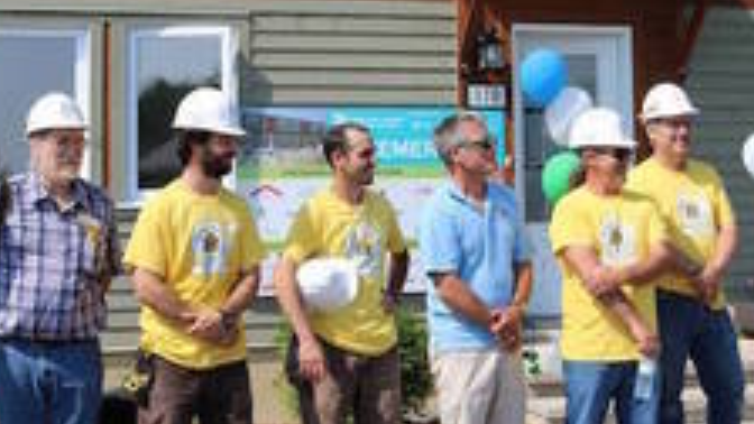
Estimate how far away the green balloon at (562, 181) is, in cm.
843.8
